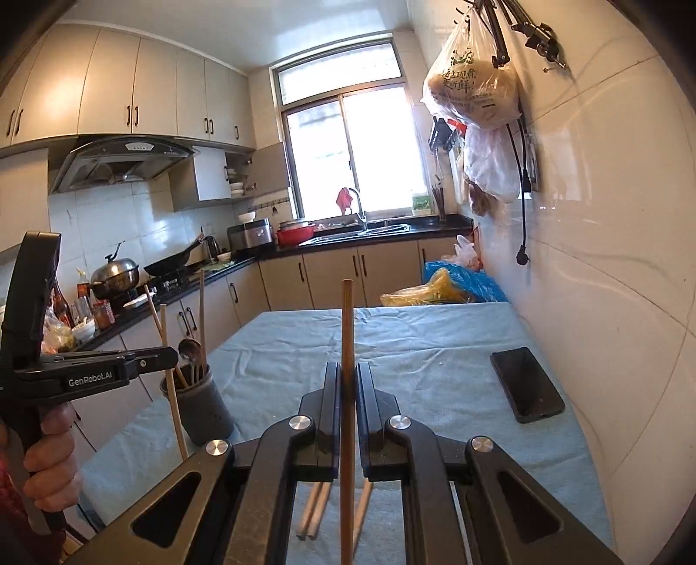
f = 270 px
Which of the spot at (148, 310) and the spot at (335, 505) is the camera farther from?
spot at (148, 310)
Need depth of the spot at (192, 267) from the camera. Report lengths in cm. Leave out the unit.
175.5
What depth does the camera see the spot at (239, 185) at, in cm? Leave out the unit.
208.5
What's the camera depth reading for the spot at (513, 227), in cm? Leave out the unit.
70.5
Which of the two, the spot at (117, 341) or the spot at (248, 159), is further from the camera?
spot at (248, 159)
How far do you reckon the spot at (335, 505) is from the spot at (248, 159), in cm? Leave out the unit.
255.5
